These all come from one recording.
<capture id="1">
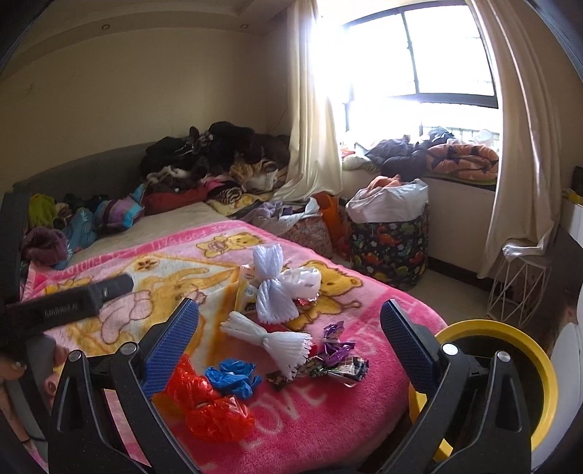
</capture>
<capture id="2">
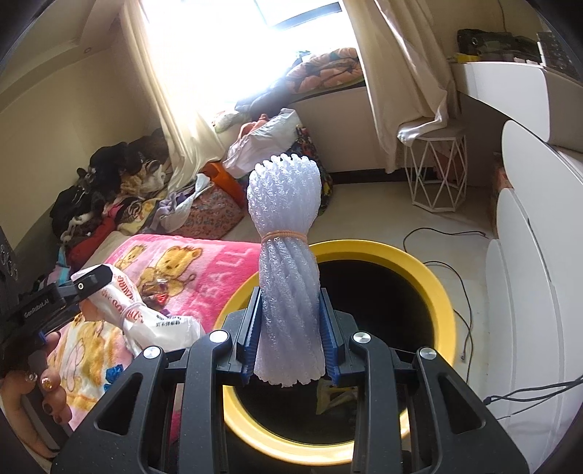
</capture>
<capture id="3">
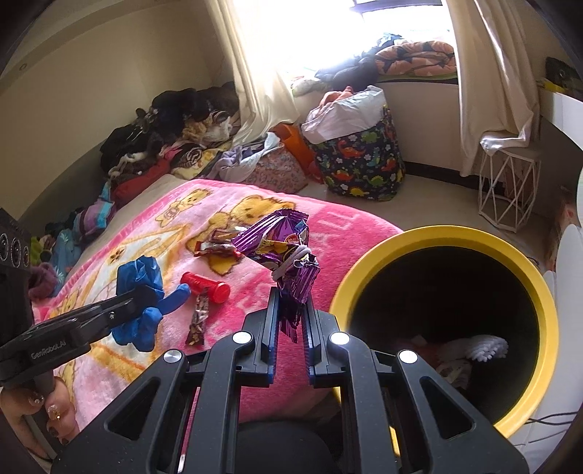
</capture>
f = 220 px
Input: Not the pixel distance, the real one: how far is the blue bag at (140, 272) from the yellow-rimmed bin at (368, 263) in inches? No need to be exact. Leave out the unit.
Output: 9
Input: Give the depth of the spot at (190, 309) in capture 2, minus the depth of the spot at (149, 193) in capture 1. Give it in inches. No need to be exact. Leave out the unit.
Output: -39
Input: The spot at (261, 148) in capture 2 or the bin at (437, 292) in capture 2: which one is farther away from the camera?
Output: spot at (261, 148) in capture 2
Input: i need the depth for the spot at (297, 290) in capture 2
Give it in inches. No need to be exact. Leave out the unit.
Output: 4
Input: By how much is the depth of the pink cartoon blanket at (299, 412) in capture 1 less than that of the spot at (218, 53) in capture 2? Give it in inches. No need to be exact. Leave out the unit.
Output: 57
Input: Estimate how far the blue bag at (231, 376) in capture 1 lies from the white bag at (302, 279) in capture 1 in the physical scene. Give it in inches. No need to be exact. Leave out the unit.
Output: 7
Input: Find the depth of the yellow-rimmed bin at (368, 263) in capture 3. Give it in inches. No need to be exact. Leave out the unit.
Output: 10
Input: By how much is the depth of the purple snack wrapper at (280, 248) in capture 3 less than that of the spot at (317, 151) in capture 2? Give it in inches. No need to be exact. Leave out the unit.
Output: 50
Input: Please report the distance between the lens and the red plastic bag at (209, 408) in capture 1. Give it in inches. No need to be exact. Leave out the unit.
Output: 6
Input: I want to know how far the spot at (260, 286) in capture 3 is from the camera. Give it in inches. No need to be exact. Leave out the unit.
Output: 12
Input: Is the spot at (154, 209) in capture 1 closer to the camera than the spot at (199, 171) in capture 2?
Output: Yes.
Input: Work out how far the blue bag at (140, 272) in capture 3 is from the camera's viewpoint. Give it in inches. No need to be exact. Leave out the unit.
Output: 5
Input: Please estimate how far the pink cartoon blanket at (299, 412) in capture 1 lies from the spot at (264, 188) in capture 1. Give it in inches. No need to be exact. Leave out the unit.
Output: 69
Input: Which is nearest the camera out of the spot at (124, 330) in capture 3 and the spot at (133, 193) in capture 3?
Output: spot at (124, 330) in capture 3
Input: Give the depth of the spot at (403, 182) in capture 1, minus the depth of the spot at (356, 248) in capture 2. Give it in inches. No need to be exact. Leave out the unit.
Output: 36
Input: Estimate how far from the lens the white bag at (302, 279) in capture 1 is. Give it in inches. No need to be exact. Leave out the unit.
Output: 13
